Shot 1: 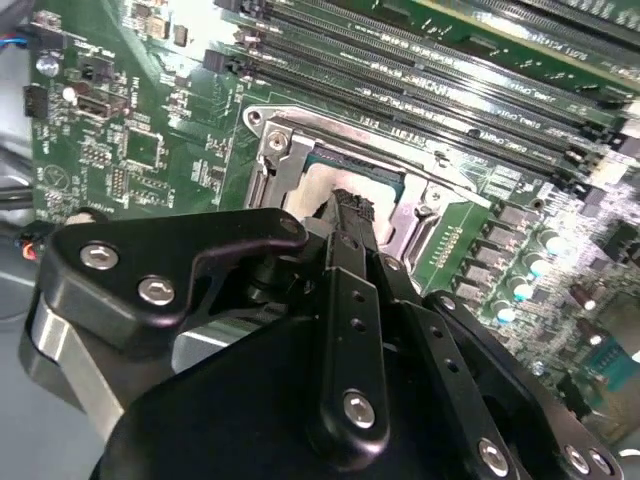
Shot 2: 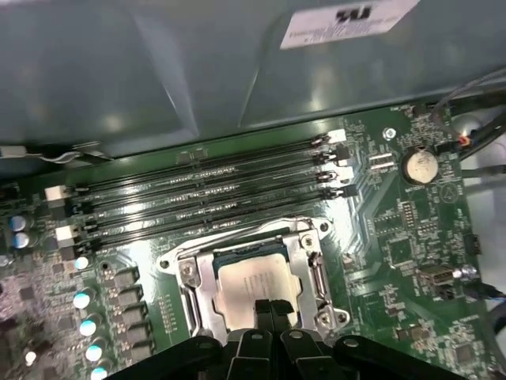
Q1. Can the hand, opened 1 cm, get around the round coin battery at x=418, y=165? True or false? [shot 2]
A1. false

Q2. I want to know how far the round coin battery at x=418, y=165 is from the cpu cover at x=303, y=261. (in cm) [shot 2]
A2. Close to 9.0 cm.

